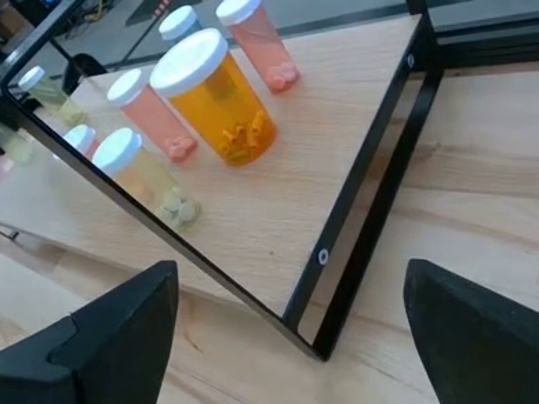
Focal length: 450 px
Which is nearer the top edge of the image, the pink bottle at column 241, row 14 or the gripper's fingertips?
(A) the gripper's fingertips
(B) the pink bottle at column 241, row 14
B
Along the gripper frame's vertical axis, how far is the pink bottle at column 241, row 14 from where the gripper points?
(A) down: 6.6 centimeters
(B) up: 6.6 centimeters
B
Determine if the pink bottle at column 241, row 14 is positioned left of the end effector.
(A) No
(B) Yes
B
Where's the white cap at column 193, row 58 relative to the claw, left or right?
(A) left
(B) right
A
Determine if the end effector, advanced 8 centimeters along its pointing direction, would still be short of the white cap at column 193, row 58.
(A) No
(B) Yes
B
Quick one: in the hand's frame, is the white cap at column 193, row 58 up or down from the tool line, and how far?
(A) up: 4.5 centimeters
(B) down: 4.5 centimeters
A
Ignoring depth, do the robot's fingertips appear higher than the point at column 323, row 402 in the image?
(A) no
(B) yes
B
